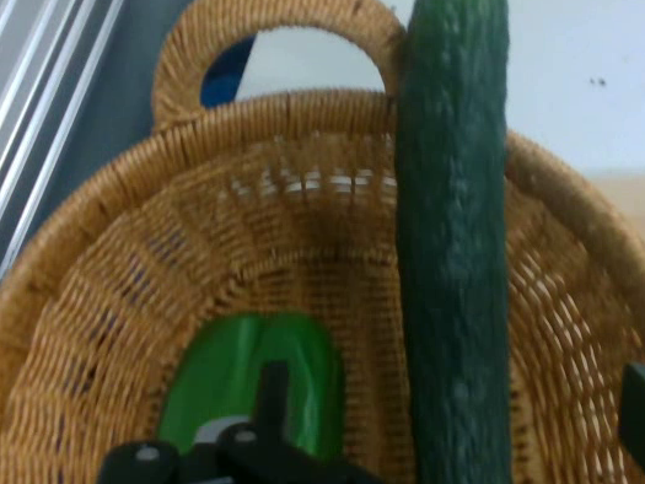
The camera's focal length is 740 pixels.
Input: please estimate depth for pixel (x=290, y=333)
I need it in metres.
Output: 0.325m
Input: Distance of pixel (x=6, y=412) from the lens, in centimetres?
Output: 29.1cm
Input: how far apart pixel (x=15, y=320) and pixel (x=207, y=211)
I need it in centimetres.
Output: 9.3cm
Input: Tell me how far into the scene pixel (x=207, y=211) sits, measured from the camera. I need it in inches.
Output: 13.4in
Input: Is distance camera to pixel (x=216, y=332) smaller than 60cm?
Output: yep
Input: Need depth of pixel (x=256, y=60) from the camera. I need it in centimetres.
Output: 43.0cm
